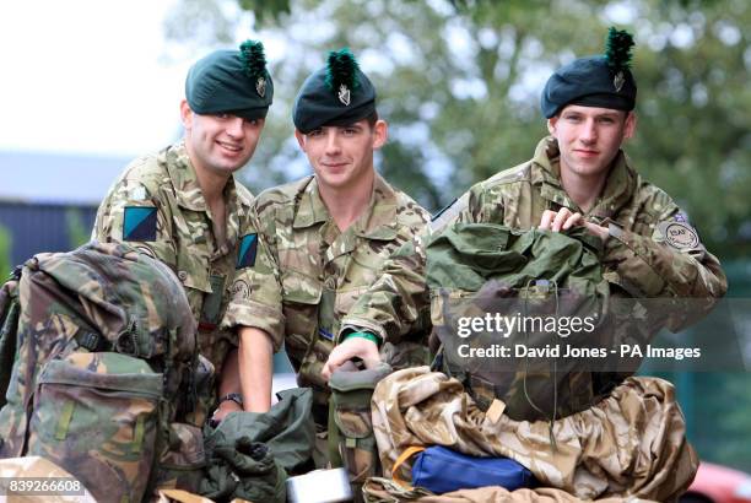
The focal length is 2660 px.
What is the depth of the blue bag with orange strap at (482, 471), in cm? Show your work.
Endpoints: (411, 481), (536, 481)
Actual size ≈ 35.6 cm
Apparent size = 536 - 411 = 125 px
Depth = focal length * actual size / apparent size = 2660 * 35.6 / 125 = 757.6 cm
